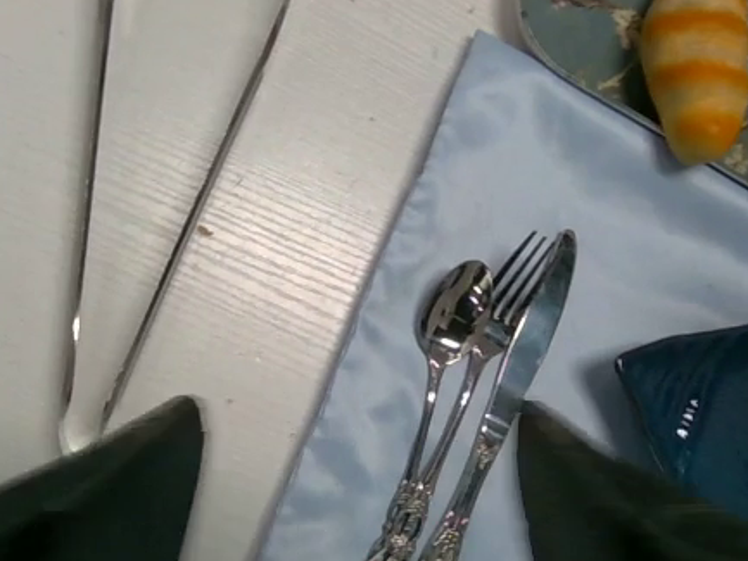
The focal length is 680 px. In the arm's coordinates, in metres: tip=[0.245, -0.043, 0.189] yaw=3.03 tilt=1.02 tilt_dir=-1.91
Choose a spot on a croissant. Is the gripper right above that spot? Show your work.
Croissant: at (695, 37)
Going straight down, the gripper lands at: (239, 405)
Gap right in the image: about 0.218 m
Gap up in the image: about 0.190 m
Image right, in the arm's axes = (cos(yaw), sin(yaw)) = (cos(3.03), sin(3.03)) = (-0.994, 0.111)
Image up, in the arm's axes = (-sin(yaw), cos(yaw)) = (-0.111, -0.994)
Move = gap right * image right + gap up * image up = 0.218 * (-0.994, 0.111) + 0.190 * (-0.111, -0.994) = (-0.238, -0.165) m
Goal = tip + move = (0.245, -0.043) + (-0.238, -0.165) = (0.007, -0.208) m
Distance to move = sqrt((-0.238)^2 + (-0.165)^2) = 0.290 m
Lined up (within 0.02 m)? 0.290 >= 0.02, so no
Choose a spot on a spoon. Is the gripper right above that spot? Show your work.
Spoon: at (456, 315)
Going straight down, the gripper lands at: (239, 405)
Gap right in the image: about 0.099 m
Gap up in the image: about 0.044 m
Image right, in the arm's axes = (cos(yaw), sin(yaw)) = (cos(3.03), sin(3.03)) = (-0.994, 0.111)
Image up, in the arm's axes = (-sin(yaw), cos(yaw)) = (-0.111, -0.994)
Move = gap right * image right + gap up * image up = 0.099 * (-0.994, 0.111) + 0.044 * (-0.111, -0.994) = (-0.103, -0.033) m
Goal = tip + move = (0.245, -0.043) + (-0.103, -0.033) = (0.142, -0.076) m
Distance to move = sqrt((-0.103)^2 + (-0.033)^2) = 0.108 m
Lined up (within 0.02 m)? 0.108 >= 0.02, so no
